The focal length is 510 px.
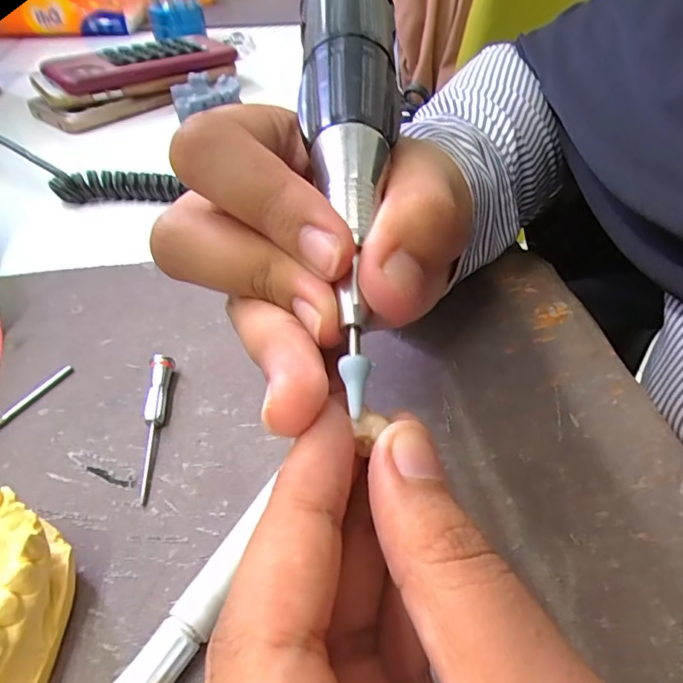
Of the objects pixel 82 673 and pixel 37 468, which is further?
pixel 37 468

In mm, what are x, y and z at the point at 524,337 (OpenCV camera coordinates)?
(79, -2, 222)

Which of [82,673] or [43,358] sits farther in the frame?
[43,358]

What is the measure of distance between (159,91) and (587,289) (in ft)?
1.291

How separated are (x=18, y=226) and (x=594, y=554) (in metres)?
0.357

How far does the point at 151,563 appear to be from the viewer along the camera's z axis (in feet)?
0.496

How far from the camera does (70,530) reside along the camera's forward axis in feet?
0.522

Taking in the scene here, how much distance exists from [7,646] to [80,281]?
0.574ft

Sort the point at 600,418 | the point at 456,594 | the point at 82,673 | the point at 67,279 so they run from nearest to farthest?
the point at 456,594 < the point at 82,673 < the point at 600,418 < the point at 67,279

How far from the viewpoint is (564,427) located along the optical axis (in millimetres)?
187

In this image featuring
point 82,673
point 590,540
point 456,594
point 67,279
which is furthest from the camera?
point 67,279

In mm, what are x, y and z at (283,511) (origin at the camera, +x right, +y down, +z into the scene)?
(-9, 27, 80)

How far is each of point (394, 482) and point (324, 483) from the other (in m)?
0.013

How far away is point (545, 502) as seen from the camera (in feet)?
0.543

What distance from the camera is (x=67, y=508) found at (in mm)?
164

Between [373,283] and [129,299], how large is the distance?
0.175 meters

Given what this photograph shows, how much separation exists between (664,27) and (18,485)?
0.284 m

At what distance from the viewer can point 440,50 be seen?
0.796 meters

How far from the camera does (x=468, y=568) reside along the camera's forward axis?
77 millimetres

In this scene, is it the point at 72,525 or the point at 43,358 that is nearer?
the point at 72,525

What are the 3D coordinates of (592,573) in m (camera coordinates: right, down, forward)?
(0.073, 0.067, 0.149)

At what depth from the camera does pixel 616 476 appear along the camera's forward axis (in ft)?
0.565

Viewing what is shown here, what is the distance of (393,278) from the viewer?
10.1 cm
